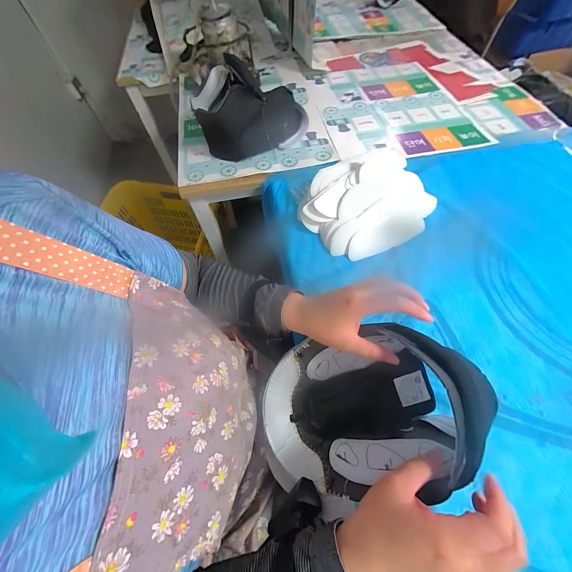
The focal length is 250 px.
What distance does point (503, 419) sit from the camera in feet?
1.157

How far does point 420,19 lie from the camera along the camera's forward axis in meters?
1.158

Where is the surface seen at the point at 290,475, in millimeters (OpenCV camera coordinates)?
(5, 249, 330)

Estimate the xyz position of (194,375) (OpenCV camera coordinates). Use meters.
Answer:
(-0.095, 0.092, 0.261)

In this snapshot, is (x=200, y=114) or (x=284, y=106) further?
(x=284, y=106)

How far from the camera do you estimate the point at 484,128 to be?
68.6 cm

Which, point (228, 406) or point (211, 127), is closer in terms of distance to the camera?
point (228, 406)

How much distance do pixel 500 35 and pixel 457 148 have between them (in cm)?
184.0

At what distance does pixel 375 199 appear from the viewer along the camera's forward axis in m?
0.485

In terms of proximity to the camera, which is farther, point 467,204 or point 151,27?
point 151,27

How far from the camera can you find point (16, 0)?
3.611 feet

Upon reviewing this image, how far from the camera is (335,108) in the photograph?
0.752 m

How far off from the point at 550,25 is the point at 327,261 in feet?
8.328

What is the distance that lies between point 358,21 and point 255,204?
0.929 meters

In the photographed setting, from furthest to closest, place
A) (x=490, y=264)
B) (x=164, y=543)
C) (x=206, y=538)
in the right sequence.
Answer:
(x=490, y=264) > (x=206, y=538) > (x=164, y=543)

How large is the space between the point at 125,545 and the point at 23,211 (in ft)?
0.815

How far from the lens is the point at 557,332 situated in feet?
1.358

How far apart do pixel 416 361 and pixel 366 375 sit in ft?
0.219

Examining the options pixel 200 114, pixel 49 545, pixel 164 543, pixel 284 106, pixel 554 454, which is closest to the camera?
pixel 49 545

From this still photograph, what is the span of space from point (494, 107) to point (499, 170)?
1.038 ft

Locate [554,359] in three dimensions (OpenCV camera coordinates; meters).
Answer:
(0.421, 0.115, 0.394)

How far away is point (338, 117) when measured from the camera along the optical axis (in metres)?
0.726

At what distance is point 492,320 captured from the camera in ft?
1.393
